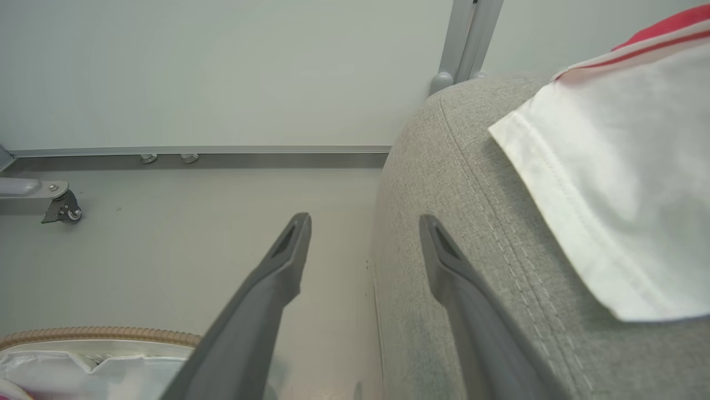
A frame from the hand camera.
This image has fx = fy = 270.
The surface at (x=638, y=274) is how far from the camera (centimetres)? It's roughly 8.8 cm from the lens.
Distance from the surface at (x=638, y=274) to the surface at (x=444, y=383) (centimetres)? About 9.4 cm, straight-line.
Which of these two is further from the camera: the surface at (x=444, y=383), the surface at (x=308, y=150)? The surface at (x=308, y=150) is deeper.
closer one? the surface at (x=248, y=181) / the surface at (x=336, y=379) The surface at (x=336, y=379) is closer to the camera.
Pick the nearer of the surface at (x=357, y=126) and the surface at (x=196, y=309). It's the surface at (x=196, y=309).
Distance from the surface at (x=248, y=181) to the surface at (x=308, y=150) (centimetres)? I get 17.2 cm.
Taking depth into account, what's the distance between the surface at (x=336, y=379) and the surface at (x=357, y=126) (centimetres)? Close to 46.5 cm.
